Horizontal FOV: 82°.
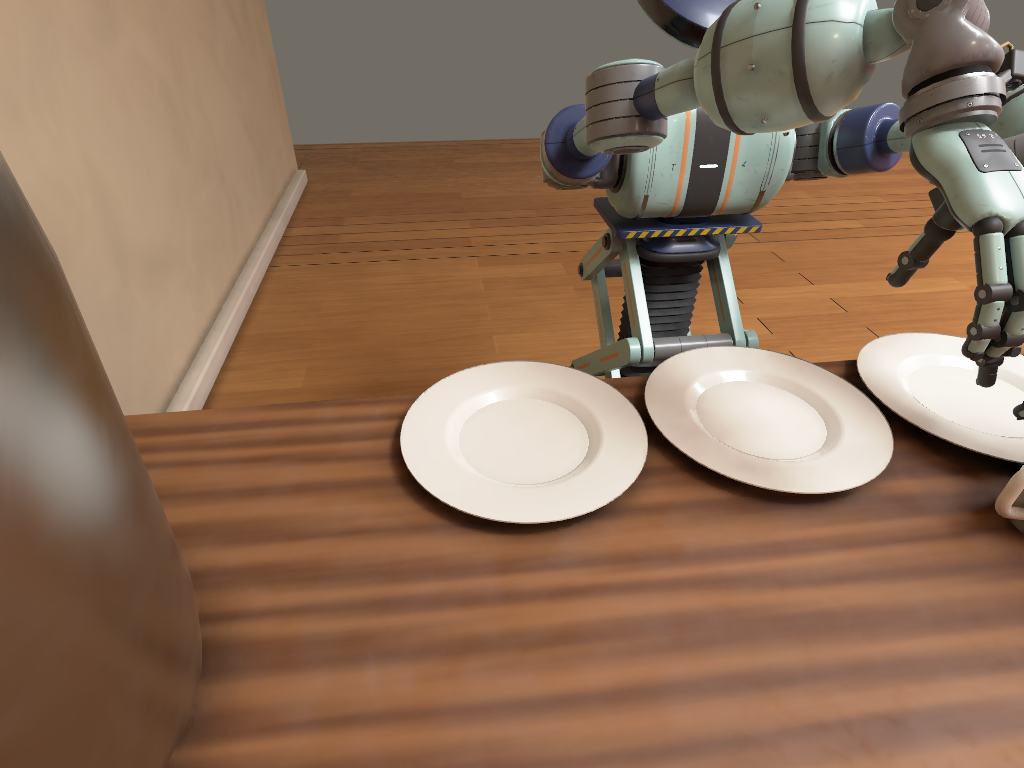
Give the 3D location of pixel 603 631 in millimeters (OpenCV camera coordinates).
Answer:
(71, 192, 456)

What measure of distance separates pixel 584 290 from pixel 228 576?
2.525m

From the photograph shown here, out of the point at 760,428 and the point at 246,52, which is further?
the point at 246,52

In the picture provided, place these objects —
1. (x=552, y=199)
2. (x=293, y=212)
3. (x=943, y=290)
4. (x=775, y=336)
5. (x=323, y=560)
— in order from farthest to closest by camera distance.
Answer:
(x=552, y=199)
(x=293, y=212)
(x=943, y=290)
(x=775, y=336)
(x=323, y=560)

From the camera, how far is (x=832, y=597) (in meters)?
0.482

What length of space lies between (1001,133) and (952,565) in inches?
17.41

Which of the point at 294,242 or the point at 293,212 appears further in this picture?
the point at 293,212

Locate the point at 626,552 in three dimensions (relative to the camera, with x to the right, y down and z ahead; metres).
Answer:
(0.101, 0.148, 0.517)

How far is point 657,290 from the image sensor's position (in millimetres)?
1208

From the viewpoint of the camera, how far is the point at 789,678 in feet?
1.401

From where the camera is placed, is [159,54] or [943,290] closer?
[159,54]

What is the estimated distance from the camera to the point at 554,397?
2.244 ft

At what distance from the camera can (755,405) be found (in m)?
0.682

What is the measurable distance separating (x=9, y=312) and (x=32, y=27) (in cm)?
174.3

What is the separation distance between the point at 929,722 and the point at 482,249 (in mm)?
3062

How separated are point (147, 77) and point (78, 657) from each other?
2330 mm

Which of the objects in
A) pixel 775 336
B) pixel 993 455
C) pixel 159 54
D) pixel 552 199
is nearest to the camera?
pixel 993 455

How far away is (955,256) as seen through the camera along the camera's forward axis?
10.621ft

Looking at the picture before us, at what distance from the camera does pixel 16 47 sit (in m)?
1.361

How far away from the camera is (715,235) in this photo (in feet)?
3.878

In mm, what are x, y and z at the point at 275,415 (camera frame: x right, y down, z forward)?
(-269, 36, 669)

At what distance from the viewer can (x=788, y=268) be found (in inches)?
121.80

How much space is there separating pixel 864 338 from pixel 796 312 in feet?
0.999
